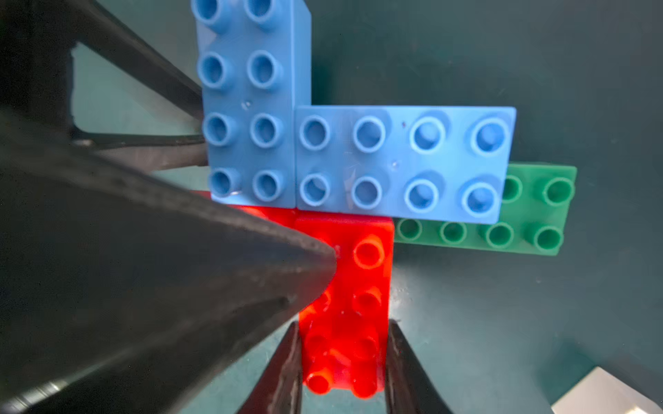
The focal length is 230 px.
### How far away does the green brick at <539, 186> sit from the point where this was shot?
0.083 m.

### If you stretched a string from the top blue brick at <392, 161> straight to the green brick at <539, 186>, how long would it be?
0.057 m.

